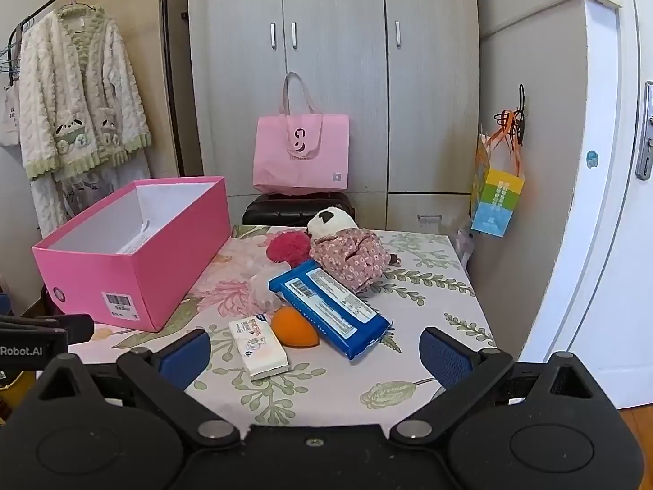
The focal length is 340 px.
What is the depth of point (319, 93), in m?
1.067
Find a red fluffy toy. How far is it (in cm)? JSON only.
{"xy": [289, 247], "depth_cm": 45.0}
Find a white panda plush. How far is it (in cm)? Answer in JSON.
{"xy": [330, 220], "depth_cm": 49.7}
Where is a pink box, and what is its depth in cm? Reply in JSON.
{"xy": [124, 263], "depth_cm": 32.3}
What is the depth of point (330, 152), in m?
1.045
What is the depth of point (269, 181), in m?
1.079
